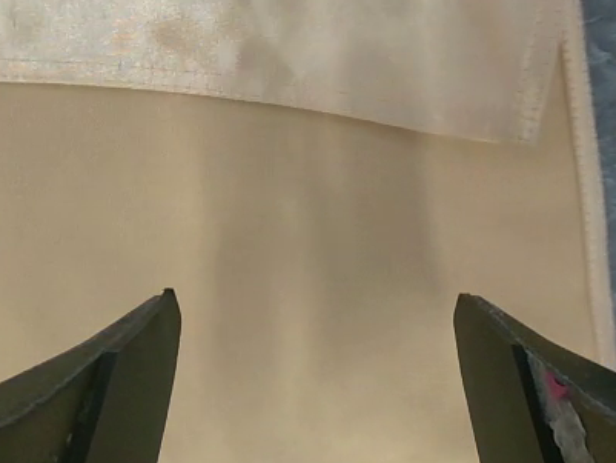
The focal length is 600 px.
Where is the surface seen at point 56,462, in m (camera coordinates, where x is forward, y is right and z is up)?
(0.082, -0.034, -0.031)

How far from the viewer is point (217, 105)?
18.3 cm

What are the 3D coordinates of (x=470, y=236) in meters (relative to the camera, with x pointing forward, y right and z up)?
(0.190, 0.052, -0.001)

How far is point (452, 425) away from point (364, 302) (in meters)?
0.051

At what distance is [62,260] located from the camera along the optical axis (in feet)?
0.610

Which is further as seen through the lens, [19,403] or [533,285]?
[533,285]

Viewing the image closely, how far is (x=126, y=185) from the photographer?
18.4cm

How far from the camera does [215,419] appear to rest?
193mm

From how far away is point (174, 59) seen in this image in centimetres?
18.1

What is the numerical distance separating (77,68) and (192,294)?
0.076 metres

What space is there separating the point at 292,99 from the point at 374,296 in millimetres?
66

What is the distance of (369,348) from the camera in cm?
19.2

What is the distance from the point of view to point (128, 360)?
0.111 metres

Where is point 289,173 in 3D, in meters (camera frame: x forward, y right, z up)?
(0.186, -0.006, 0.018)

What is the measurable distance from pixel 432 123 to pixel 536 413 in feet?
0.363

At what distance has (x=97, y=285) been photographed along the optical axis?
0.187 meters

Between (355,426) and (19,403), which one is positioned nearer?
(19,403)

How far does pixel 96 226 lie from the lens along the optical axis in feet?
0.608

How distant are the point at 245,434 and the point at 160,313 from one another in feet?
0.257

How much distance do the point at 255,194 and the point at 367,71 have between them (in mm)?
51
